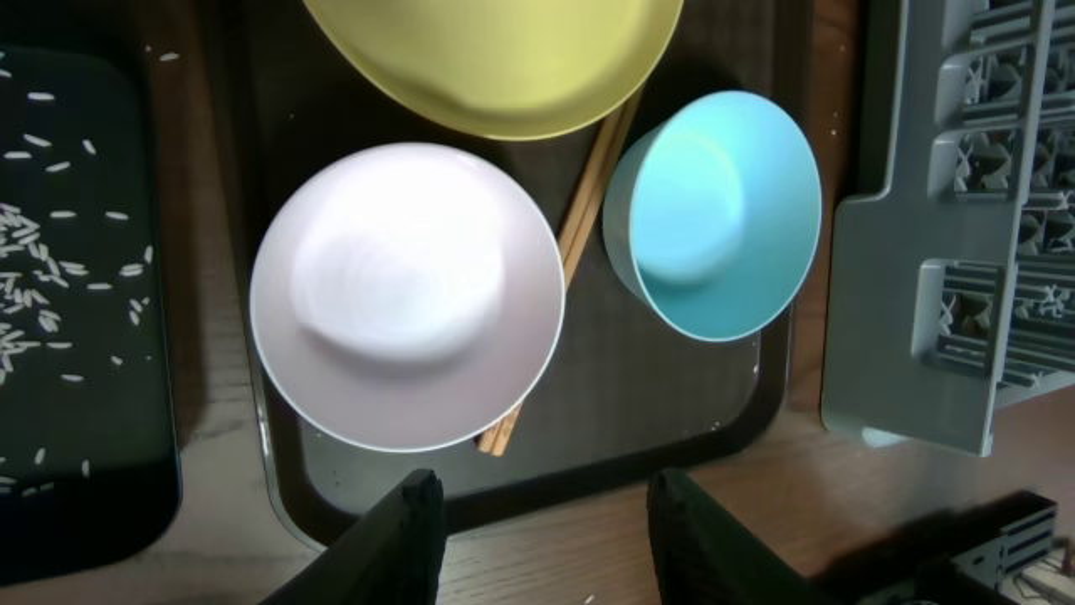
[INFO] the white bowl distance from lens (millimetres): 249
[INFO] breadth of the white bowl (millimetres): 119
